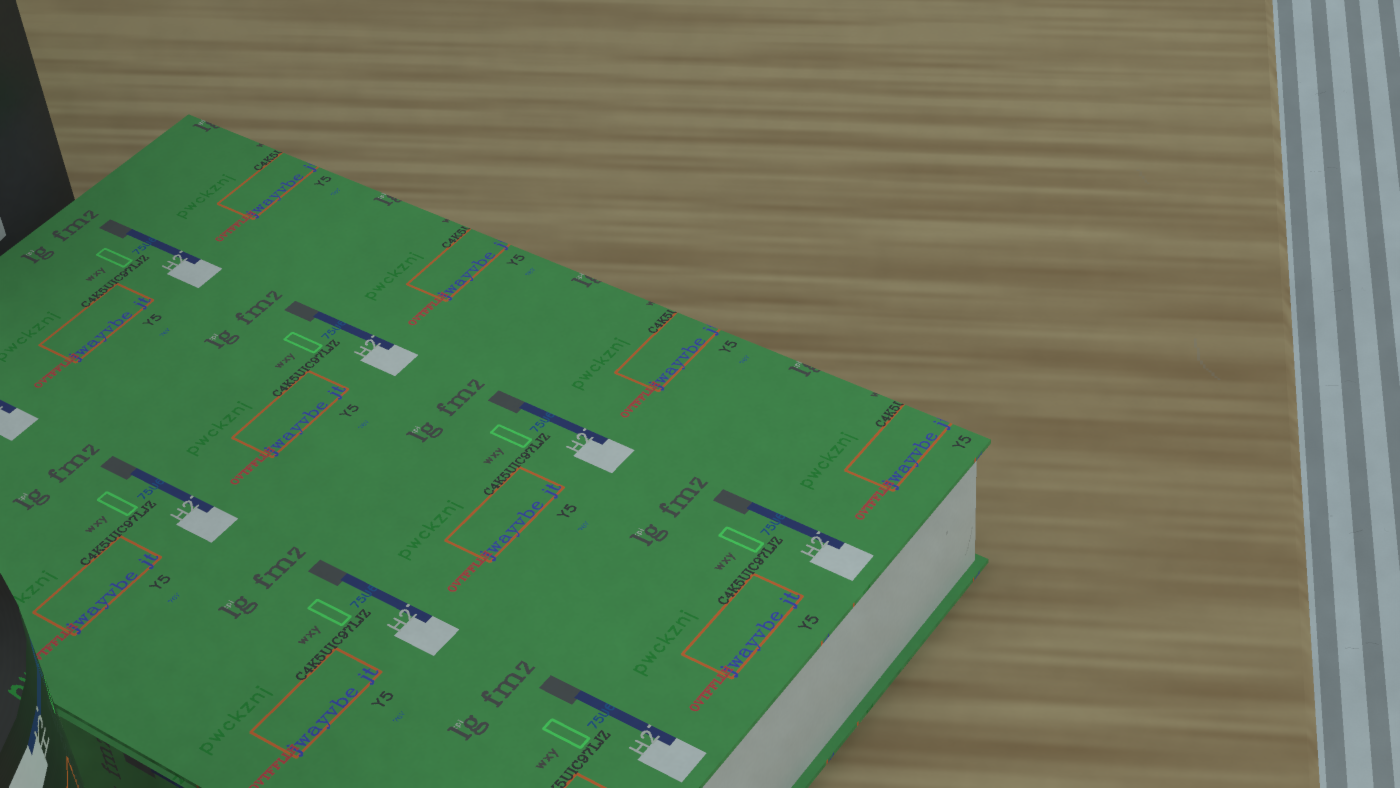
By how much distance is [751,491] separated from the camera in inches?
17.10

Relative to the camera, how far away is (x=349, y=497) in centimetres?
44.0

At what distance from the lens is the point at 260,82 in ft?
1.941

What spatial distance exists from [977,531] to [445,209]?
152 mm

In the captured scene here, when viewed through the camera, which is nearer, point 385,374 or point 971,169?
point 385,374

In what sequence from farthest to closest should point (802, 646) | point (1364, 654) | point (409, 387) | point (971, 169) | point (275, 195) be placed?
point (1364, 654) > point (971, 169) > point (275, 195) > point (409, 387) > point (802, 646)

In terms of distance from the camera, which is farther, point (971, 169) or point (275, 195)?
point (971, 169)

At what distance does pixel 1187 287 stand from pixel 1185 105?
0.064 m

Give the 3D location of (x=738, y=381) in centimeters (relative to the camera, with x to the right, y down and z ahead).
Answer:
(0.7, -0.2, 45.5)

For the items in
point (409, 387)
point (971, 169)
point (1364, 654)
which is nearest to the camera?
point (409, 387)

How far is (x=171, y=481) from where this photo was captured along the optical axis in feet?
1.462

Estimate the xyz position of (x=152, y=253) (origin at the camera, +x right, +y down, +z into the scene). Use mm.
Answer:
(-109, -28, 494)

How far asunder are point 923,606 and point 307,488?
11.2cm

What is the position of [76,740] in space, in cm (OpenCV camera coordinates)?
(-10.3, 5.7, 41.0)

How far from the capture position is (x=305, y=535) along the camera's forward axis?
0.433m

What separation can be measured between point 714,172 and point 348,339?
4.56 inches

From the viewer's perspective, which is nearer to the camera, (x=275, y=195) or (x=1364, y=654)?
(x=275, y=195)

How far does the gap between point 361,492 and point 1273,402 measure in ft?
0.591

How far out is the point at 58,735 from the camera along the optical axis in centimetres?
31.3

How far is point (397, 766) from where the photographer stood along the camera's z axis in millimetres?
394

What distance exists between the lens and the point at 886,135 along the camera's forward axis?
56.1 centimetres

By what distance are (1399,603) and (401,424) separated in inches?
40.47

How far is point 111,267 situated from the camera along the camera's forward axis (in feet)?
1.613
